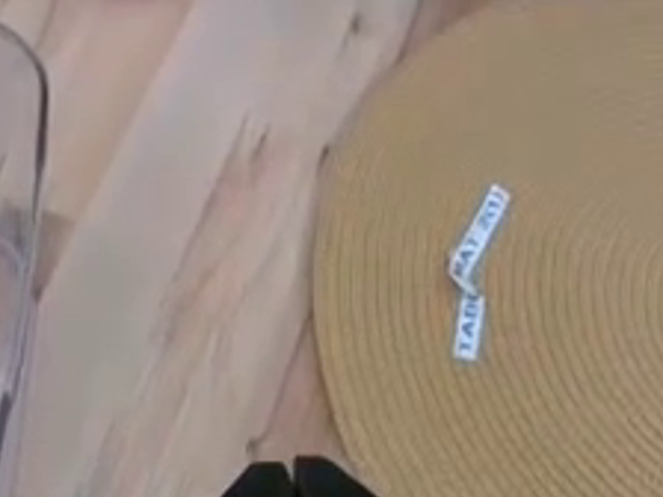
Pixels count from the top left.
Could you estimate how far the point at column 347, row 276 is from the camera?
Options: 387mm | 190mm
387mm
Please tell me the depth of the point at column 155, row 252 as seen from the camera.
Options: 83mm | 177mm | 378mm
378mm
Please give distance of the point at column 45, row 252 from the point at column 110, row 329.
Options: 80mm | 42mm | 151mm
42mm
